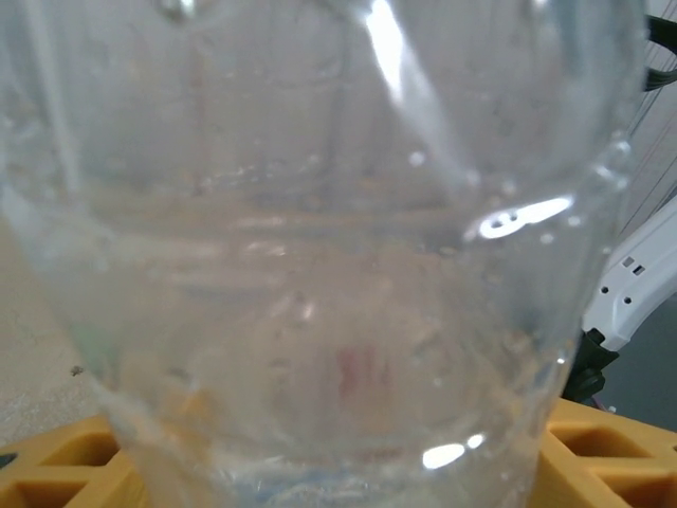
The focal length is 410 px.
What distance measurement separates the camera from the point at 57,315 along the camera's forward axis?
1.570ft

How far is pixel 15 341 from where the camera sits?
0.45 metres

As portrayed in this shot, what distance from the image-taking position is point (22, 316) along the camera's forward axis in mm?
470

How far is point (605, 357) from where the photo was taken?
361mm

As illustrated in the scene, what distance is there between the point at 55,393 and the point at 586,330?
1.682 feet

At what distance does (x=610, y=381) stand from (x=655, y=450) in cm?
58.9

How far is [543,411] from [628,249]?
0.36 meters

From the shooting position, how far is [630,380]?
53.9cm

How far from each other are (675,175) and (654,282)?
1.04 m

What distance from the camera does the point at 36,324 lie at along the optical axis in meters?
0.47

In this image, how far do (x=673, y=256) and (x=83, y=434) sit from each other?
41.4 centimetres

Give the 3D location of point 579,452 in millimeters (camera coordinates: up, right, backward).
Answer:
(-35, 43, -71)

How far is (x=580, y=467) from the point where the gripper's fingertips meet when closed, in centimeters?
5.0

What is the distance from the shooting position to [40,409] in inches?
15.56

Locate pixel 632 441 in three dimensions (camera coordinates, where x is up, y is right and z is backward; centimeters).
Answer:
(-3.0, 4.6, -6.3)

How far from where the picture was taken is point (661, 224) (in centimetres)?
34.1

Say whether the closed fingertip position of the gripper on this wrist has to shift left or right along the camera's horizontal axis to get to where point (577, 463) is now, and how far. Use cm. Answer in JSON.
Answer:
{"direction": "right", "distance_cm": 3.5}

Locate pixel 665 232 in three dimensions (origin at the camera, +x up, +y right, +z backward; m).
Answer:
(0.016, 0.275, -0.338)

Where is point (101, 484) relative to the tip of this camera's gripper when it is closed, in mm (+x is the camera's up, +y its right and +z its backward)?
(1, -34, 36)

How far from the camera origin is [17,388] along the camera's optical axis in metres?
0.41

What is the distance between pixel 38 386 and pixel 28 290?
146mm
